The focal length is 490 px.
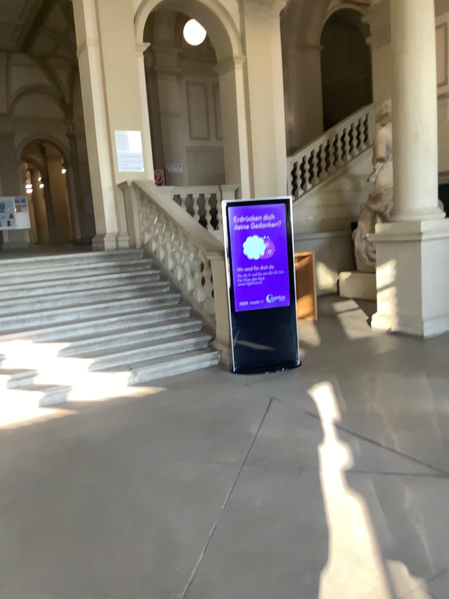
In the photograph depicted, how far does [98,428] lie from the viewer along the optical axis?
3.96 meters

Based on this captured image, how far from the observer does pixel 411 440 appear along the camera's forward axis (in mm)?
3393

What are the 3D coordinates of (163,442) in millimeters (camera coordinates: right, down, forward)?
(-436, 1088, 3609)

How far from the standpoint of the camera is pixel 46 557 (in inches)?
94.5

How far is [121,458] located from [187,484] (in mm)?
630

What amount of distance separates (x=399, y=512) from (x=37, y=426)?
114 inches

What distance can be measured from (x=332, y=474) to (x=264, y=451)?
0.53m

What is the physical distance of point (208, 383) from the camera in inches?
195

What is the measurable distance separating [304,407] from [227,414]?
0.65 metres

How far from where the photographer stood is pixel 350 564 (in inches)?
87.0

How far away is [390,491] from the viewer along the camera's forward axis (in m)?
2.77

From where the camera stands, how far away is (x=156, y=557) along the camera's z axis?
2357mm

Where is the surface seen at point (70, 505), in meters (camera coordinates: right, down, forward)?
(-0.88, 1.22, 2.84)

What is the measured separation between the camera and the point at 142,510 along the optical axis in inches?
108

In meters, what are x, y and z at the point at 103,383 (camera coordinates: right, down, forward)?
(-1.21, 0.91, 4.98)

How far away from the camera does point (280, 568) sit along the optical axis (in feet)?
7.32
